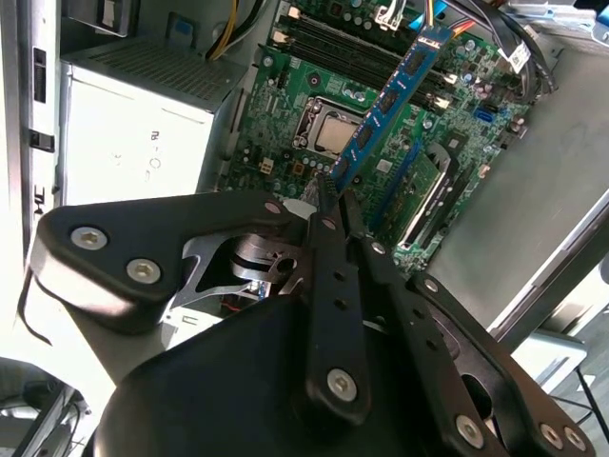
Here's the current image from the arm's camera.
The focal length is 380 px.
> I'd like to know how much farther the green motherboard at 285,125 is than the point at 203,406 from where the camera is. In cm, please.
around 29.4 centimetres
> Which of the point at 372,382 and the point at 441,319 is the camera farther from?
the point at 441,319
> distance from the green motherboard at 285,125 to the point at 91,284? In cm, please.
around 30.3 centimetres
